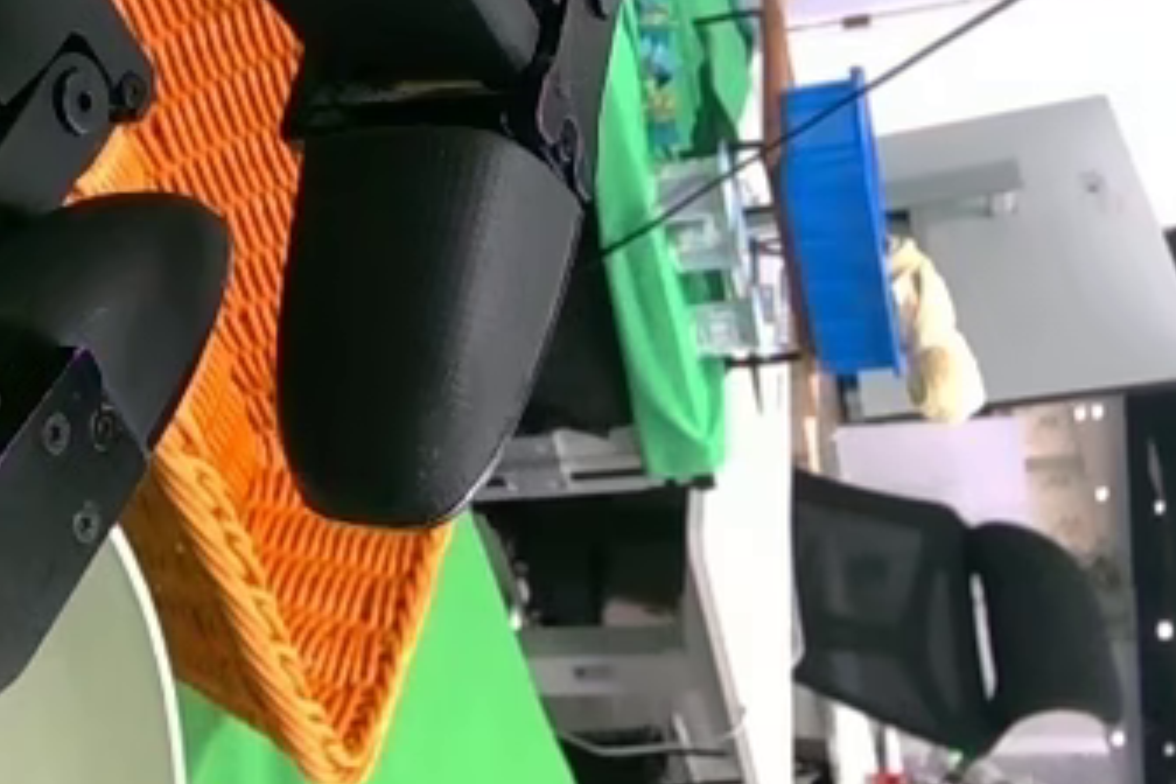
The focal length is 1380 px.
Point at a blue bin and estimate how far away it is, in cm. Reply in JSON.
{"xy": [831, 176], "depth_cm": 119.0}
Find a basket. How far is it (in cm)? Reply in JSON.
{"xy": [218, 526], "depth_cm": 39.4}
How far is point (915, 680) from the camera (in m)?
2.04
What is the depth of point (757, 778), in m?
1.46
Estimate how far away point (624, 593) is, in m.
1.76
